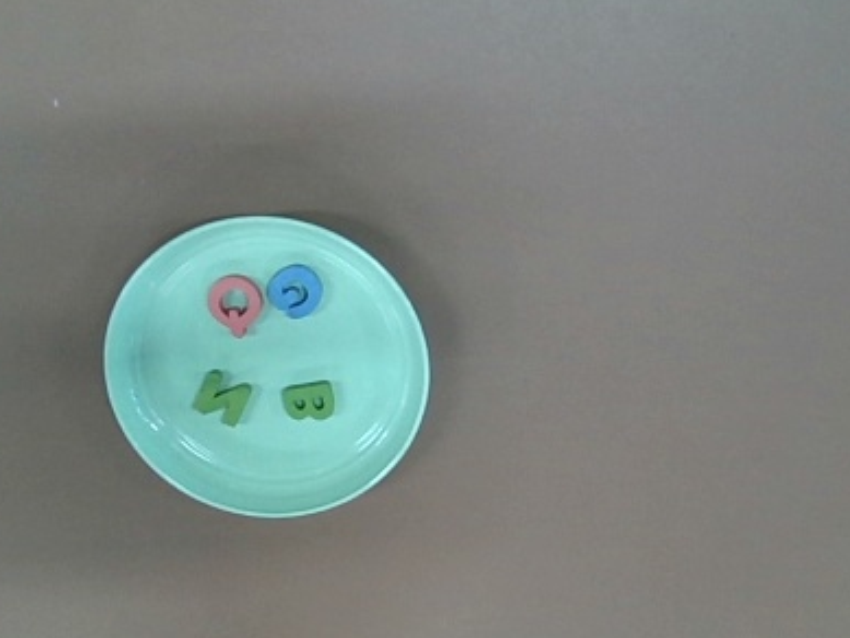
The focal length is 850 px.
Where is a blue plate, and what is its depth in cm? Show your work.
Location: (282, 418)
Opposite edges: (105, 367), (429, 367)
Apparent span = 429 - 105 = 324 px
Physical span ≈ 19.8 cm
Depth = focal length · physical span / apparent span = 850 · 19.8 / 324 = 51.9 cm
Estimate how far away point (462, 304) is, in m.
0.533
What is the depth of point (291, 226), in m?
0.489
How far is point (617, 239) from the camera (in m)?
0.521
